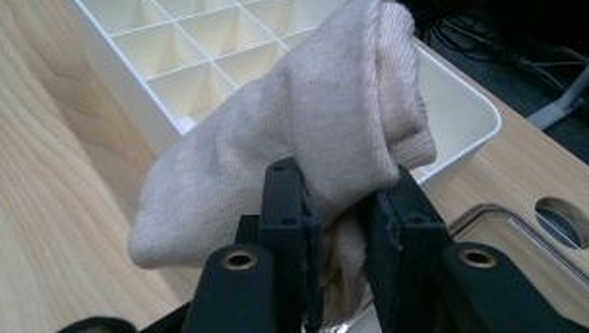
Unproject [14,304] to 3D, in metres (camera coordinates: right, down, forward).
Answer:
(-0.153, 0.076, 0.230)

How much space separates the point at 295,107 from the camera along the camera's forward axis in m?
0.091

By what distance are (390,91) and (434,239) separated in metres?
0.032

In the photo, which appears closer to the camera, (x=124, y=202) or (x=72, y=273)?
(x=72, y=273)

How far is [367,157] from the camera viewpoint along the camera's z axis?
84 mm

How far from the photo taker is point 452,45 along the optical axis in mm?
1684

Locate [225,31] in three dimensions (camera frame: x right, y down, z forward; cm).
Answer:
(-6.2, -12.1, 37.7)

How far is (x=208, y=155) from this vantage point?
0.401 feet

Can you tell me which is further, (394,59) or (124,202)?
(124,202)

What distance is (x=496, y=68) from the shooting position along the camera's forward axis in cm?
163.9

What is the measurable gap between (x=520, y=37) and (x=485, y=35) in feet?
0.475

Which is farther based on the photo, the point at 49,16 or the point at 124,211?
the point at 49,16

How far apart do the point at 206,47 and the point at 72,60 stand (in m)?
0.114

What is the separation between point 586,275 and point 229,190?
307 millimetres

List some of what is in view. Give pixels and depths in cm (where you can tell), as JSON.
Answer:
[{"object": "cream-coloured rolled sock", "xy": [324, 124], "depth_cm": 8.8}, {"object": "white box", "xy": [458, 124], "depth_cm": 31.2}, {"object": "clear tray", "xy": [510, 229]}]

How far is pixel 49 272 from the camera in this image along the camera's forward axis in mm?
245

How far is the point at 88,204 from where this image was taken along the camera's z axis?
0.276 metres

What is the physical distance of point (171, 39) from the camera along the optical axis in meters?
0.346
